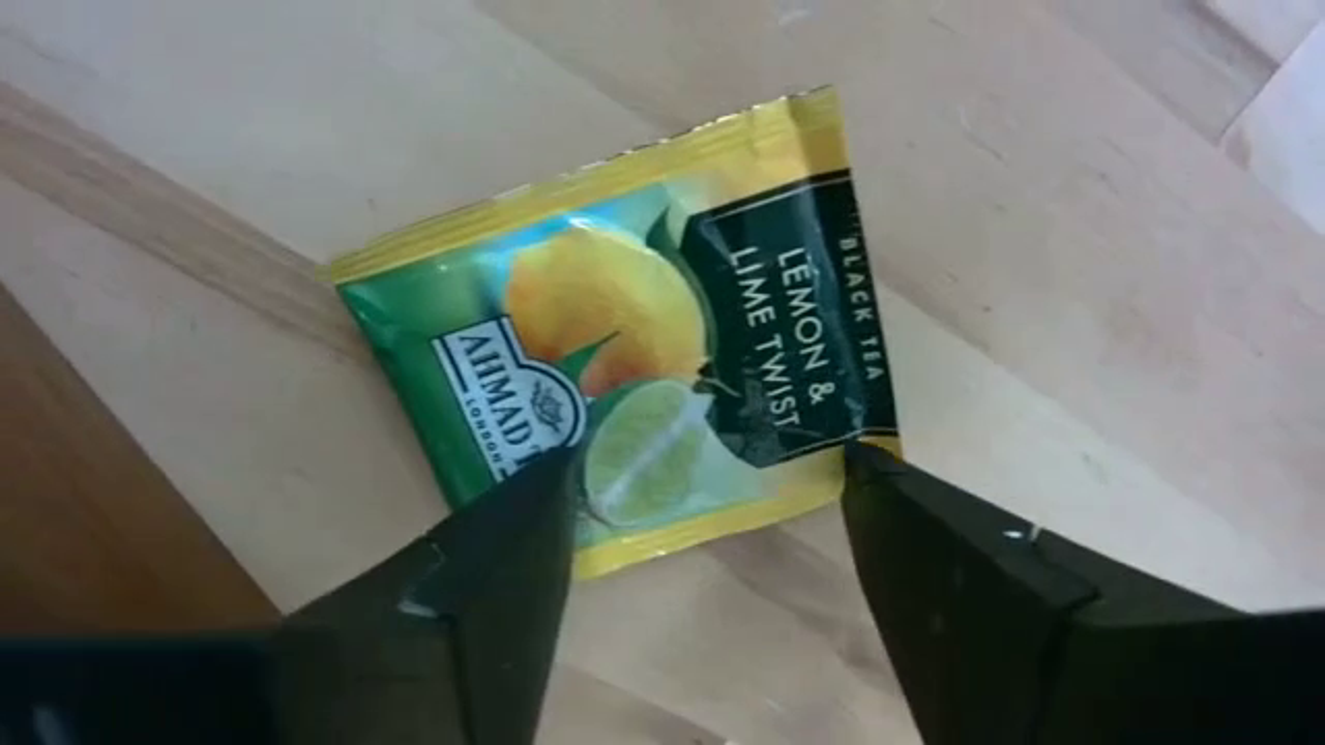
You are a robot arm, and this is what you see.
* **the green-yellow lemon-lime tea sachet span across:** 7 cm
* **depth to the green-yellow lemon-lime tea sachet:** 10 cm
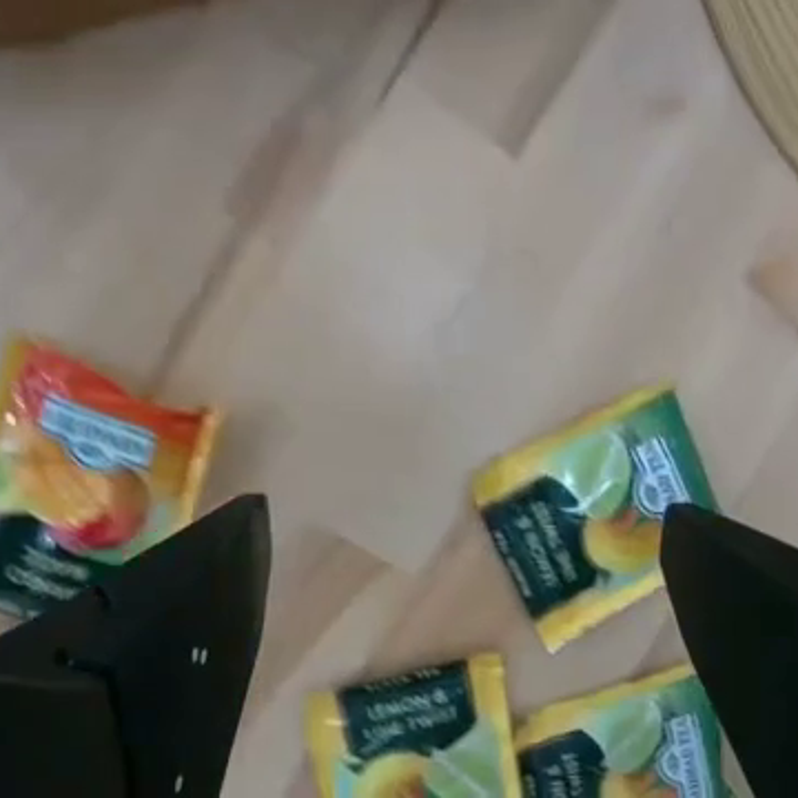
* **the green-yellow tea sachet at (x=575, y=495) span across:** 7 cm
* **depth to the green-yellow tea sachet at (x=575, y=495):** 23 cm
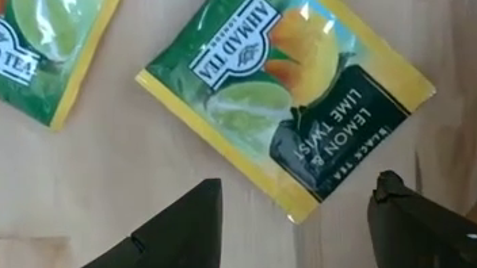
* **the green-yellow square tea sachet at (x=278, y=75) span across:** 7 cm
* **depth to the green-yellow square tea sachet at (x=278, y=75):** 14 cm
